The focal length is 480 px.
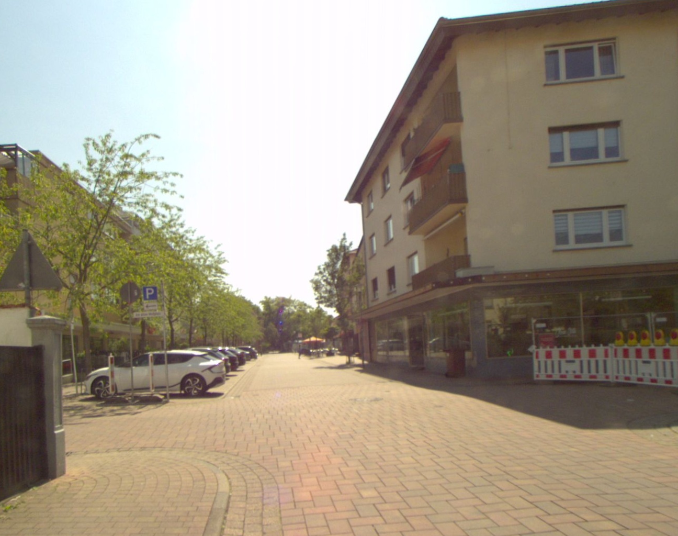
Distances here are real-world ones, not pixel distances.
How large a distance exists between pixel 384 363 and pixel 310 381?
36.4ft

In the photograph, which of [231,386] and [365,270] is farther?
[365,270]

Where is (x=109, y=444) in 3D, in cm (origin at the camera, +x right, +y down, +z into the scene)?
(-412, 313, 773)

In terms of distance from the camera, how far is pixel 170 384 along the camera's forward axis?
14.3m

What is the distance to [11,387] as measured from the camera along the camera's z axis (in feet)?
14.7

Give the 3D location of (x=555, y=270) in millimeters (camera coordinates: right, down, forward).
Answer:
(7175, 230, 17308)

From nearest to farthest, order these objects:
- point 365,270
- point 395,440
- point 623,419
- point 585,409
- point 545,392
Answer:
point 395,440, point 623,419, point 585,409, point 545,392, point 365,270

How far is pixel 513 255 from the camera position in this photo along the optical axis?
57.0 ft

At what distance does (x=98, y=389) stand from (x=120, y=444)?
7.65 metres

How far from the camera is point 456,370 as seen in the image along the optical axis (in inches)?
662

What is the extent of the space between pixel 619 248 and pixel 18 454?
18.3 m

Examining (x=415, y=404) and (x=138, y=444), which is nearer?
(x=138, y=444)

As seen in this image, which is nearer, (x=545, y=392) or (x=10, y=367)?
(x=10, y=367)

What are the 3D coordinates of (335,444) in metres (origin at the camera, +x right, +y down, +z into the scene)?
(-0.06, 2.77, 7.20)

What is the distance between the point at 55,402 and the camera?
510cm

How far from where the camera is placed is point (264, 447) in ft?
23.2

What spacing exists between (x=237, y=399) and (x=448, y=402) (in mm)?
7220

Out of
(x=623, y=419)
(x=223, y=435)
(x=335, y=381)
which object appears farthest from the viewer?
(x=335, y=381)

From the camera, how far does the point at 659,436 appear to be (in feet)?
24.6

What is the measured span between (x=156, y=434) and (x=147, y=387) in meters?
6.46

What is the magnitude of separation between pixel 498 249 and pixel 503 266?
57 cm

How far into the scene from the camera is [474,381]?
16095 mm

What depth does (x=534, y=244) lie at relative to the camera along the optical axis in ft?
57.3
